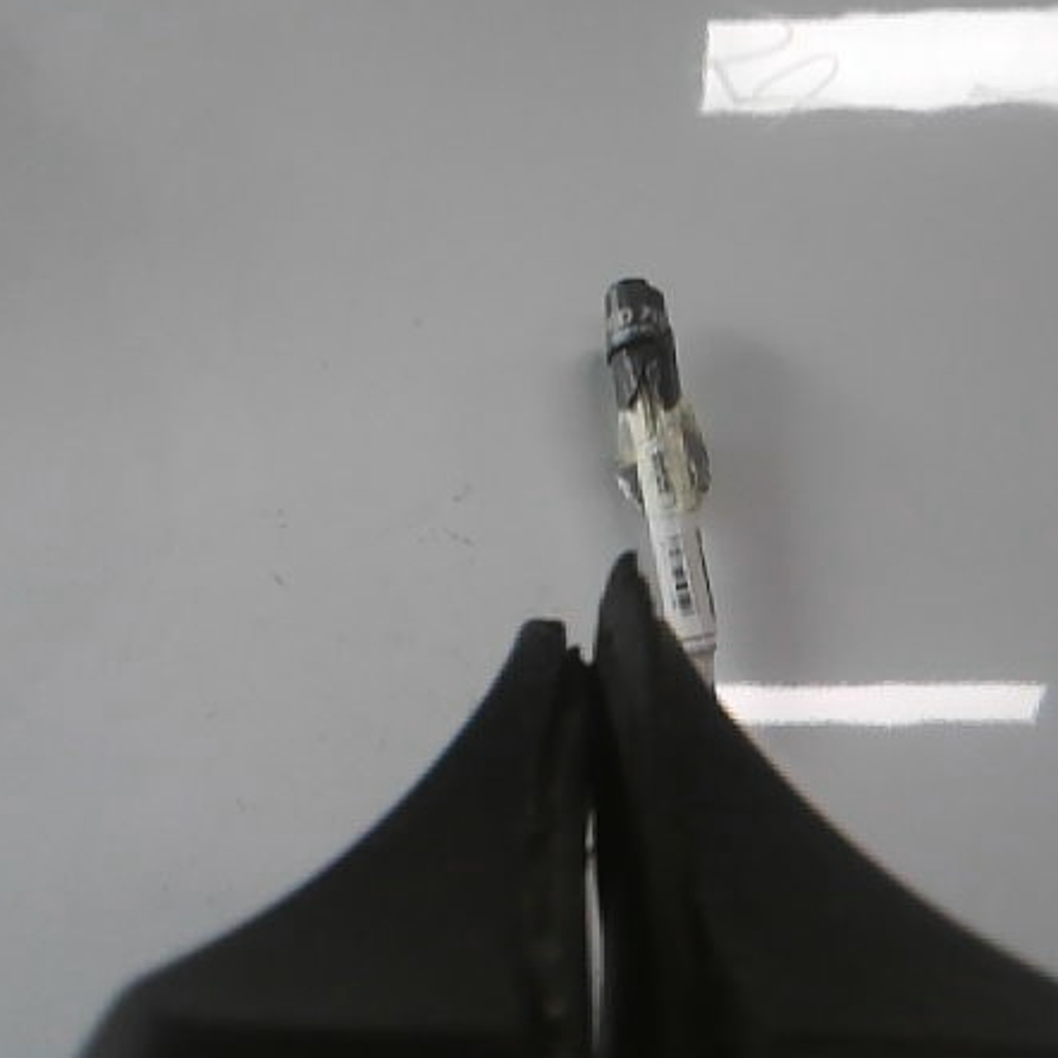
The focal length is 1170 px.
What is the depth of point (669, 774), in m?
0.089
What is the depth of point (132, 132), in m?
0.408
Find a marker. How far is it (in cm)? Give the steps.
Location: (660, 447)
Edge pixels: (622, 485), (708, 477)
Size in pixels = √((708 − 622)² + (485 − 477)²) = 86 px
Real size ≈ 2.7 cm
Depth = focal length × real size / size in pixels = 1170 × 2.7 / 86 = 36.7 cm
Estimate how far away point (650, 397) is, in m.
0.346
